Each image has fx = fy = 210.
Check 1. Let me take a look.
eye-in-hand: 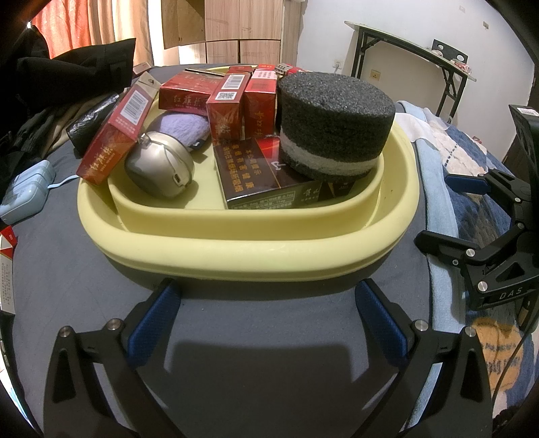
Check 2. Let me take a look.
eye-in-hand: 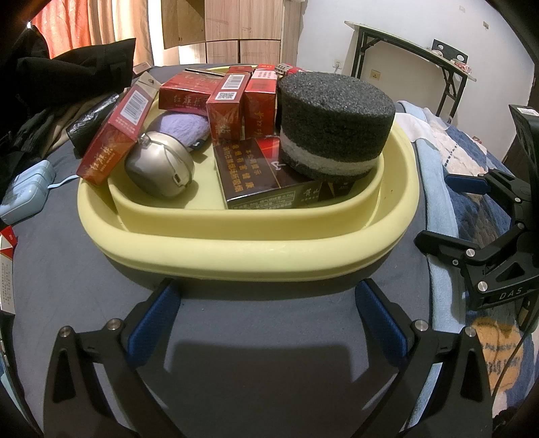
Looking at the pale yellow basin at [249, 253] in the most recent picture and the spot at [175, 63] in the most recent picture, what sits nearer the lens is the pale yellow basin at [249, 253] in the most recent picture.
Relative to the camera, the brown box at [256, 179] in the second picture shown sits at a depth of 11.6 cm.
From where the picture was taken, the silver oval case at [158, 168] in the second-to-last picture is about 10.9 cm away.
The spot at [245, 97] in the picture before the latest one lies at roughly 12.1 cm from the camera.
